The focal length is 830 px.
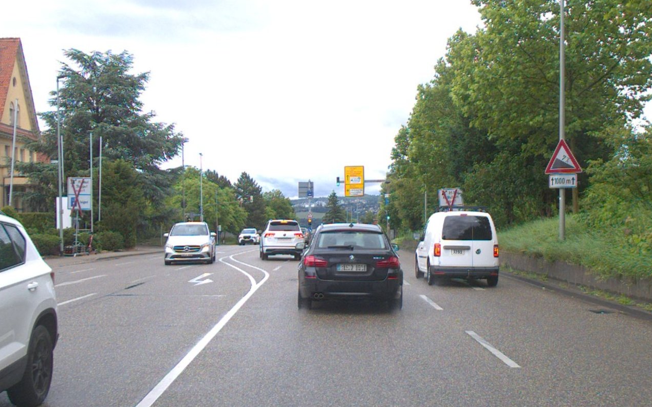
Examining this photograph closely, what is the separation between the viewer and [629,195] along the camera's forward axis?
19913 mm

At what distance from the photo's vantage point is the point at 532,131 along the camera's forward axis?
32881mm

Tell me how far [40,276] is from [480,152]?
29.9 metres

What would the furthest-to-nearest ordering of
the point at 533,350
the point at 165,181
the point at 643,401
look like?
1. the point at 165,181
2. the point at 533,350
3. the point at 643,401

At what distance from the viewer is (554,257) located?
21.4m

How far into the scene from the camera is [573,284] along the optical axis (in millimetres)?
19695

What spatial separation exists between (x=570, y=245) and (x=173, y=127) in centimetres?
5439

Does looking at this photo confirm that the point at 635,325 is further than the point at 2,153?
No

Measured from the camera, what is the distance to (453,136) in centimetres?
3692

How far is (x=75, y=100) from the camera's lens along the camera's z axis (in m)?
65.8

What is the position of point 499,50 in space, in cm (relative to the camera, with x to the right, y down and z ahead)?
(557, -471, 2664)

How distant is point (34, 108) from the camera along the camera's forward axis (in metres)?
74.4

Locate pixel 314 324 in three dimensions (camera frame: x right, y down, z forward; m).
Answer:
(-0.17, 1.75, 12.53)

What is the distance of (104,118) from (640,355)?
60717 mm

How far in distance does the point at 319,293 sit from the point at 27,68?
65897 millimetres

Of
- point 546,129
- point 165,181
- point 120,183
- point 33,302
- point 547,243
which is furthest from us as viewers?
point 165,181

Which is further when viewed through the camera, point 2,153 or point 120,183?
point 2,153

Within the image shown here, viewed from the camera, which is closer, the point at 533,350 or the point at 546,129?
the point at 533,350

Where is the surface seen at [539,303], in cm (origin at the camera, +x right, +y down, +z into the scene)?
(421, 187, 1626)

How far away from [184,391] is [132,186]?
5132 cm

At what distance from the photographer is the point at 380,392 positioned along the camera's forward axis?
7.44m

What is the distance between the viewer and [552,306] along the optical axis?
1573 cm

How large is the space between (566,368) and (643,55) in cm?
1902
